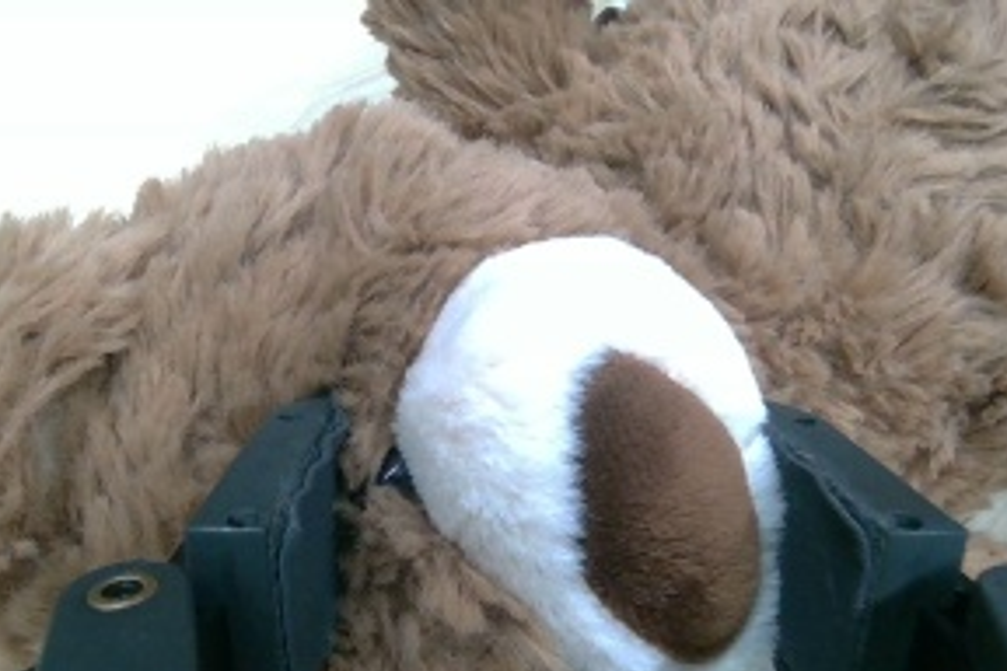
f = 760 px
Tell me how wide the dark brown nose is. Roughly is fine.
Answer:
About 19 mm
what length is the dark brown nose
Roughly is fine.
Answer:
About 32 mm
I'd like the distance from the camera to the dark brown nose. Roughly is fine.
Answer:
About 85 mm
